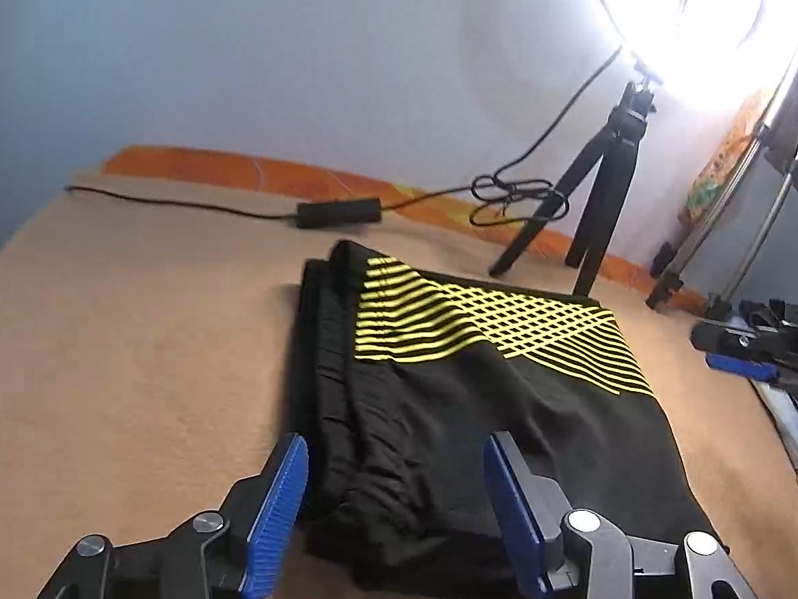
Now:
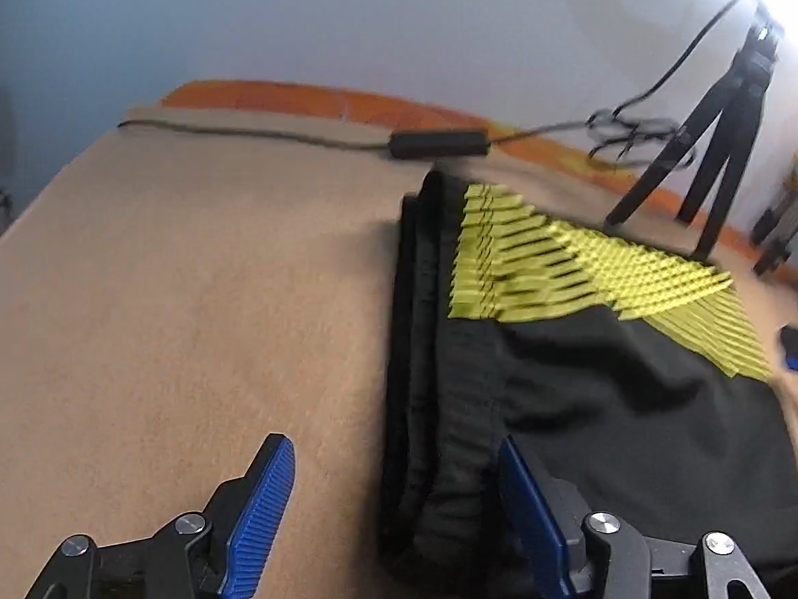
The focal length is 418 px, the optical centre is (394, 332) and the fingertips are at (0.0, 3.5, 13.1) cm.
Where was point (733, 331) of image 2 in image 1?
[615, 359]
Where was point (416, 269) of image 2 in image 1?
[320, 326]
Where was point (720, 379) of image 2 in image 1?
[603, 403]
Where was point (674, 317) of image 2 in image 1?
[555, 351]
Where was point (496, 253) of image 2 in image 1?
[391, 308]
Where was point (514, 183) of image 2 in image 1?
[406, 245]
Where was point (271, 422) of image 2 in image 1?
[199, 454]
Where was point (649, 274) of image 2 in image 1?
[529, 317]
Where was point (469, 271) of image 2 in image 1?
[369, 324]
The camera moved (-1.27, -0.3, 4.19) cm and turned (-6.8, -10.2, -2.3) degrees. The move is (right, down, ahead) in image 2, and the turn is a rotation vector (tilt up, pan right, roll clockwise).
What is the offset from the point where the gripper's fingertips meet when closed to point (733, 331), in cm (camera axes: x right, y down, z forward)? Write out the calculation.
Match in image 1: (615, 359)
Lens distortion: too large to triangulate
Depth by eye: about 21.8 cm
Right of the camera: about 23.5 cm
Down from the camera: about -0.1 cm
From the fingertips = (right, down, depth) - fingertips = (23.5, -0.1, 21.8) - (0.0, 3.5, 13.1) = (23.5, -3.6, 8.7) cm
Between the fingers? no
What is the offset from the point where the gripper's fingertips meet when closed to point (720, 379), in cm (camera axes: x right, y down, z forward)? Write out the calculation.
Match in image 1: (603, 403)
Lens distortion: too large to triangulate
Depth by eye: about 19.5 cm
Right of the camera: about 19.8 cm
Down from the camera: about 2.8 cm
From the fingertips = (right, down, depth) - fingertips = (19.8, 2.8, 19.5) - (0.0, 3.5, 13.1) = (19.8, -0.7, 6.4) cm
Between the fingers? no
